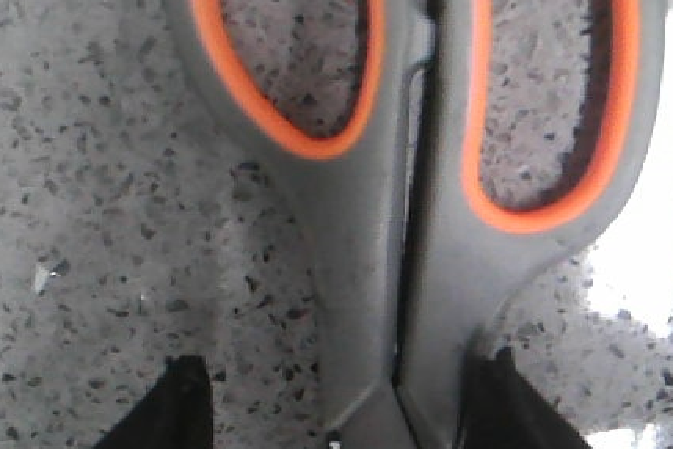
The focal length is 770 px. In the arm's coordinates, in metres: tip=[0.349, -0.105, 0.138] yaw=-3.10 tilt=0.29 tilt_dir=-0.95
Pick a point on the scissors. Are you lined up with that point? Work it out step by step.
Scissors: pixel (361, 226)
Where the gripper would land: (350, 386)
Error right in the picture ≈ 0.000 m
Error up in the picture ≈ 0.026 m
Picture right, in the arm's axes = (cos(yaw), sin(yaw)) = (cos(-3.10), sin(-3.10)) = (-0.999, -0.042)
Picture up, in the arm's axes = (-sin(yaw), cos(yaw)) = (0.042, -0.999)
Move = error right · picture right + error up · picture up = 0.000 · (-0.999, -0.042) + 0.026 · (0.042, -0.999) = (0.001, -0.026) m
New position = tip + move = (0.349, -0.105) + (0.001, -0.026) = (0.350, -0.131) m
Length of the move = √(0.001² + (-0.026)²) = 0.026 m
Lined up (within 0.02 m)? 0.026 ≥ 0.02, so no
